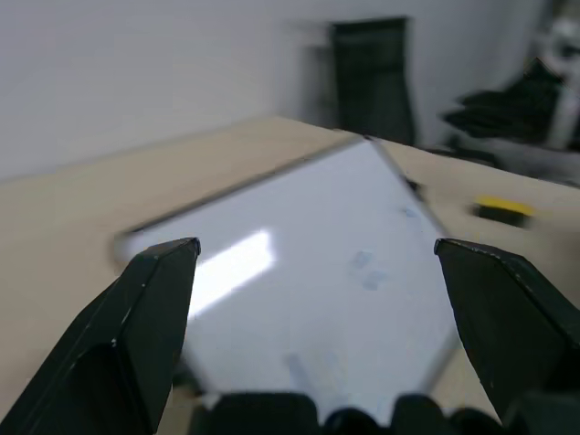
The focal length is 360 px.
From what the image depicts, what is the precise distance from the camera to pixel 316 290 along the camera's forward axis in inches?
9.55

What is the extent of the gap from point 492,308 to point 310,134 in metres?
0.782

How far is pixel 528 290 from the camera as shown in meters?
0.068

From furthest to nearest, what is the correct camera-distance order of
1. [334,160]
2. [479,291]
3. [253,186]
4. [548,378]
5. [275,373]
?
[334,160], [253,186], [275,373], [479,291], [548,378]

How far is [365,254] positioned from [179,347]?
0.220 metres

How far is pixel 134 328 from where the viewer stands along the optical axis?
0.207 feet

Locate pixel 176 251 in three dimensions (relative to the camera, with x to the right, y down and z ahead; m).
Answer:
(-0.027, 0.008, 0.085)

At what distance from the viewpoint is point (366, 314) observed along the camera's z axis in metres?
0.258

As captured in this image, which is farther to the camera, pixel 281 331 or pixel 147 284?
pixel 281 331

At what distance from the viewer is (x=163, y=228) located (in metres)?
0.204

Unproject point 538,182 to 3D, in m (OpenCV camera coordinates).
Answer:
(0.435, -0.062, 0.622)

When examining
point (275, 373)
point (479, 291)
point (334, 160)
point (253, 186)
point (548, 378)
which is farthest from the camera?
point (334, 160)

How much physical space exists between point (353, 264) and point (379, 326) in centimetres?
4.9

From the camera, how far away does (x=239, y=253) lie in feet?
0.725

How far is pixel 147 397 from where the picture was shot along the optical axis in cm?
6.7

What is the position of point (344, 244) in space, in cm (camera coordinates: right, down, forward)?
(4.2, 2.1, 27.8)

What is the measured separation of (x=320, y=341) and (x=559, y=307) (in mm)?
177

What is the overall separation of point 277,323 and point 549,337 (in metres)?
0.168

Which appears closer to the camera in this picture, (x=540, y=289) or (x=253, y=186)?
(x=540, y=289)

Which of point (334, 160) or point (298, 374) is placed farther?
point (334, 160)

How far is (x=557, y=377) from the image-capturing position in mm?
60

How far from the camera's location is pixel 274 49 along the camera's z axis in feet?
2.943
